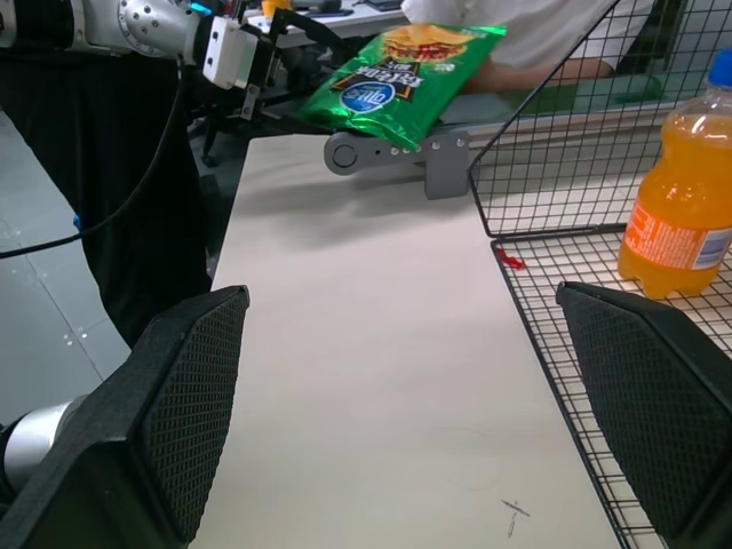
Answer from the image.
(1) Could you estimate how far the bag at (x=400, y=68) is from the camera? Roughly is fine.
Solution: 444 millimetres
(2) How far into the scene is point (x=287, y=459), counting from the camera? Roughly is fine.
Solution: 246 millimetres
(3) hey which is further back, point (x=714, y=159) or point (x=253, y=98)
Solution: Point (x=253, y=98)
(4) What depth does the camera see point (x=686, y=253) at? Roughly is fine.
Solution: 289 millimetres
